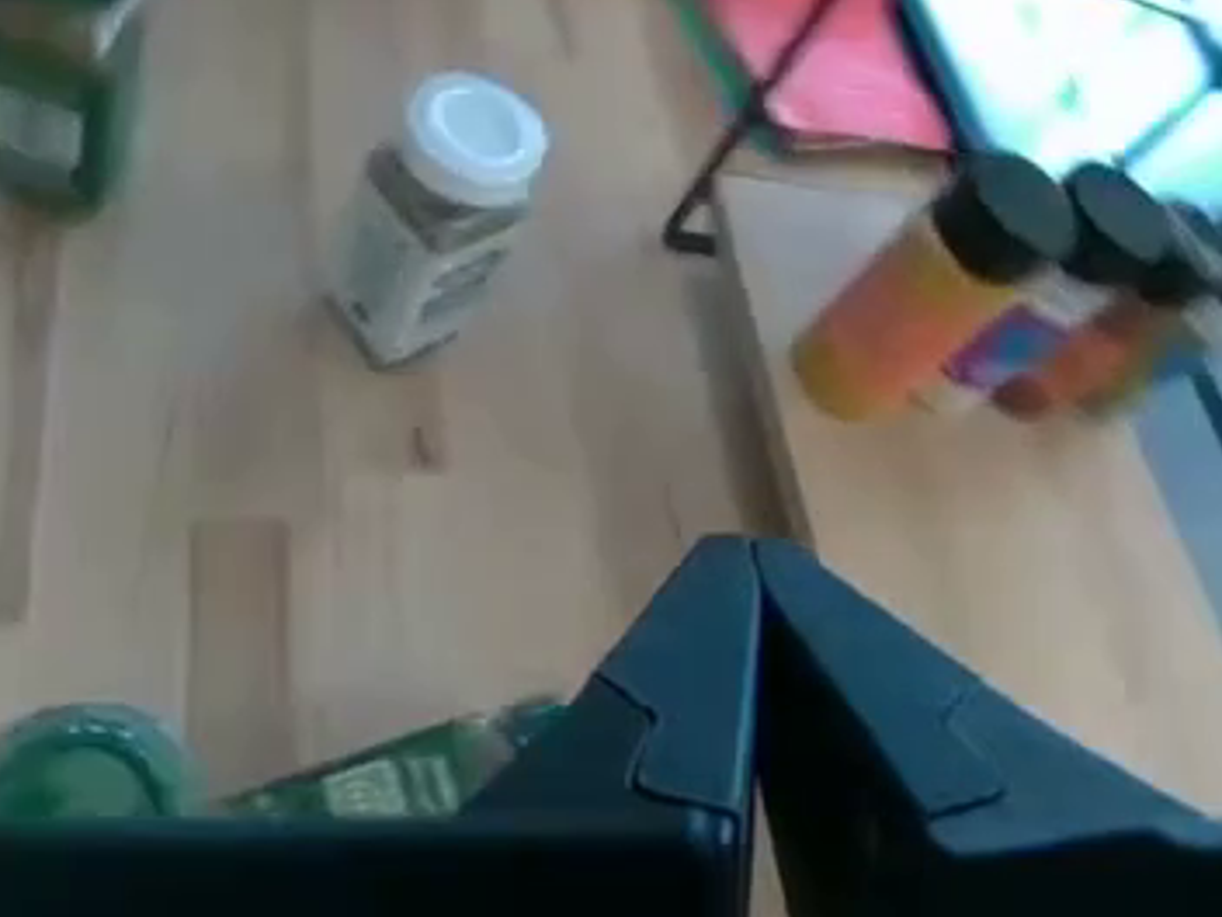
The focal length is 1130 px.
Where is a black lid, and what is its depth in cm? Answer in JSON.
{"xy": [998, 210], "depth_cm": 36.0}
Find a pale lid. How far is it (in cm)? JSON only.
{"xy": [473, 144], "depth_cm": 34.5}
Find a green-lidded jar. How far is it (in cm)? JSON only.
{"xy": [50, 19], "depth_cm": 32.4}
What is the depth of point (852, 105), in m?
0.609
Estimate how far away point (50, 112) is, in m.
0.349
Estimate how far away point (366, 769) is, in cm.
29.9
